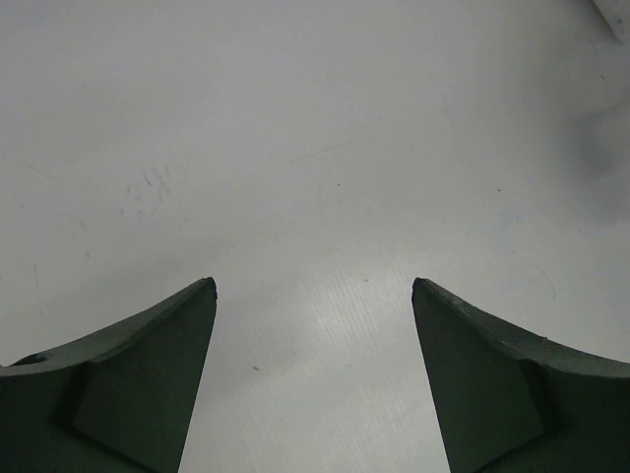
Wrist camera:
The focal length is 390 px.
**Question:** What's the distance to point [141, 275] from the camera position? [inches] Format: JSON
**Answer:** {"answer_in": 13.9}

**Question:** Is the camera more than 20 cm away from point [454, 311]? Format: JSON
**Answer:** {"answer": false}

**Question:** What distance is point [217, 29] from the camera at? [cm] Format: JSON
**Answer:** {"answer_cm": 40.3}

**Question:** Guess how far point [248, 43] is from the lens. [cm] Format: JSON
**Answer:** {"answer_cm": 40.6}

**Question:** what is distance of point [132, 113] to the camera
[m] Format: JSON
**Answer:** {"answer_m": 0.376}

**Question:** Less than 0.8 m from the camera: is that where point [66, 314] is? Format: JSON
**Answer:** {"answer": true}

